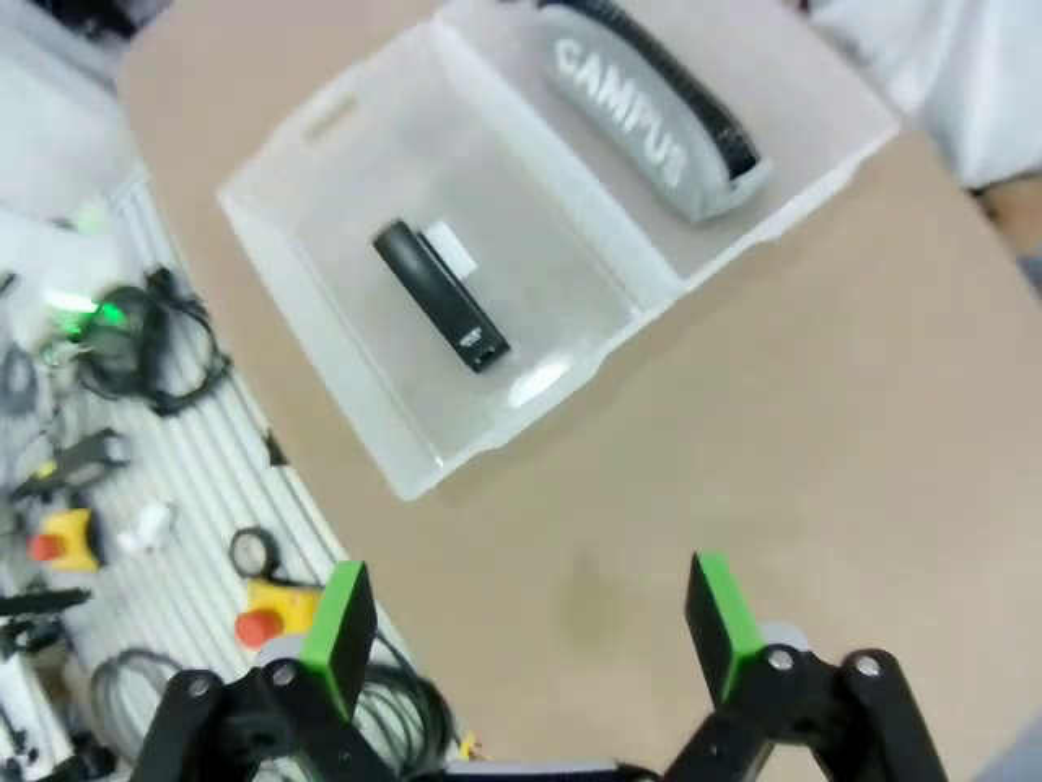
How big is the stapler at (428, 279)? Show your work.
Actual size ≈ 12.1 cm
Endpoints: (387, 227), (494, 363)
Size in the image = √((494 − 387)² + (363 − 227)²) = 173 px
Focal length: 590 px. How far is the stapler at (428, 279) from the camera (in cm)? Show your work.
Distance from the camera = focal length × actual size / size in the image = 590 × 12.1 / 173 = 41.3 cm
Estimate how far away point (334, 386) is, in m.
0.380
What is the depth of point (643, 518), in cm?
40.8
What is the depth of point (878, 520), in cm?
37.6
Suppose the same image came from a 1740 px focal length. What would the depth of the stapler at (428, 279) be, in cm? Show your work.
Distance from the camera = focal length × actual size / size in the image = 1740 × 12.1 / 173 = 121.7 cm
